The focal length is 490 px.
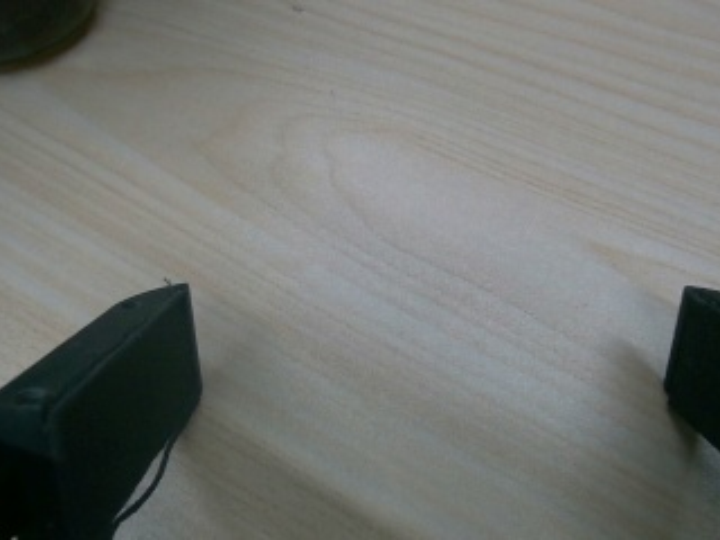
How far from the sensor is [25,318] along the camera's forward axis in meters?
0.110

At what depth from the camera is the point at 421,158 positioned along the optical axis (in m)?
0.124

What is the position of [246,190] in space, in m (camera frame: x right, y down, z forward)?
(-0.028, -0.020, 0.123)

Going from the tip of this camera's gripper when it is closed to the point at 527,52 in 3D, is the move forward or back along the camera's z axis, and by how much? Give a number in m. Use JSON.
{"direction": "forward", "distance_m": 0.029}

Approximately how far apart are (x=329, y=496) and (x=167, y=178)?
0.085 metres

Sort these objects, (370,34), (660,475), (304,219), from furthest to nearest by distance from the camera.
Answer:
(370,34)
(304,219)
(660,475)

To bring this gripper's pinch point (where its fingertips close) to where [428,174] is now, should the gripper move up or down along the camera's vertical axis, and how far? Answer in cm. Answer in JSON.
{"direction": "up", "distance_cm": 3.0}

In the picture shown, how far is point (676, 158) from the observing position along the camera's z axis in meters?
0.121

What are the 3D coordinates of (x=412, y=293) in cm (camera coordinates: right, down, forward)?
(1.2, 0.5, 10.7)

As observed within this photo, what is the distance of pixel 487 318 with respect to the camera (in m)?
0.104

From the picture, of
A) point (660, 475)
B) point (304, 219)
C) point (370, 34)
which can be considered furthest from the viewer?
point (370, 34)

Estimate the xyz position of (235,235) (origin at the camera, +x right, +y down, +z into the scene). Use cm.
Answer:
(-2.9, -0.8, 11.7)

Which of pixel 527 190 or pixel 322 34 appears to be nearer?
pixel 527 190

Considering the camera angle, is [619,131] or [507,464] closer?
[507,464]

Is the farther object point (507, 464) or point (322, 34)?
point (322, 34)

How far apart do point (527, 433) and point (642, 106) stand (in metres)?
0.095

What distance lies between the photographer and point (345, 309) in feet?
0.350

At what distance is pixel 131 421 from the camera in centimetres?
6.7

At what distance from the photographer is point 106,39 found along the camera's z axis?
0.151m

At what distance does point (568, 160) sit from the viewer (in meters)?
0.122

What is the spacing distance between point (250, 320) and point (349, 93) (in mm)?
70

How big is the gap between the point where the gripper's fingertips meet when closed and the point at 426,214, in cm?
2.0

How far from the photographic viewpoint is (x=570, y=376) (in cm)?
9.7

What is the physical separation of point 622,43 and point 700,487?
0.121m

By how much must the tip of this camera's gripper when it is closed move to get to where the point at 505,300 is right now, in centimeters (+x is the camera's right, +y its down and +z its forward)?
(1.7, 0.0, -0.6)

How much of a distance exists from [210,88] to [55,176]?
4.6 centimetres

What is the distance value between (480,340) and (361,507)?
40mm
